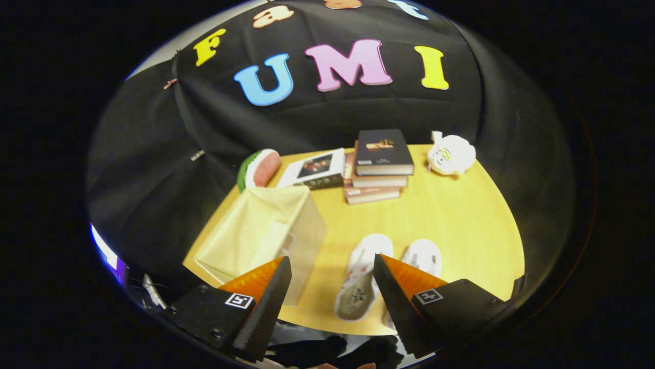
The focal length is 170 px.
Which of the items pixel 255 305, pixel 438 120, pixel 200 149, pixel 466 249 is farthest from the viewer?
pixel 200 149

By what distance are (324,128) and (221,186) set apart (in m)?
0.871

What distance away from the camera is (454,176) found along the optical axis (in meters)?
0.466

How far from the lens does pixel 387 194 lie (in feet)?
1.516

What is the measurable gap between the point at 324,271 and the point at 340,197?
10.47 inches

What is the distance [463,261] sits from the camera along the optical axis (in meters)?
0.252

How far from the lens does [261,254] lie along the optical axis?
420mm

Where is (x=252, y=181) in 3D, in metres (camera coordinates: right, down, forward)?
(-0.307, -0.041, 0.593)

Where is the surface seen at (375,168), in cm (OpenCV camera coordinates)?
(11.5, -6.7, 43.2)

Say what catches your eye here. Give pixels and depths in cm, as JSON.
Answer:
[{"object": "watermelon-slice toy", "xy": [258, 169], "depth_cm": 62.6}, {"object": "pale yellow storage box", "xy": [266, 231], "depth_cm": 46.2}, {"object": "white plush toy", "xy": [451, 154], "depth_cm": 43.2}, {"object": "wooden table", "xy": [450, 215], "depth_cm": 36.1}, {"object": "flat book", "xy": [316, 169], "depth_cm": 57.3}]

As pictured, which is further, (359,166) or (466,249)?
(359,166)

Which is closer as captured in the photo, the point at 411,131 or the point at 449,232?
the point at 449,232

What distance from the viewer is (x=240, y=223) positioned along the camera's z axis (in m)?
0.392

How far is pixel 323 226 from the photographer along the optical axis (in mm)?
408

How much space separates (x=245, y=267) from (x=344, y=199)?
1.252ft

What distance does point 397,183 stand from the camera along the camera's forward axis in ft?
1.461

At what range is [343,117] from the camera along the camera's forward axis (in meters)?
0.735

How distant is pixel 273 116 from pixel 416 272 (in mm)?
918
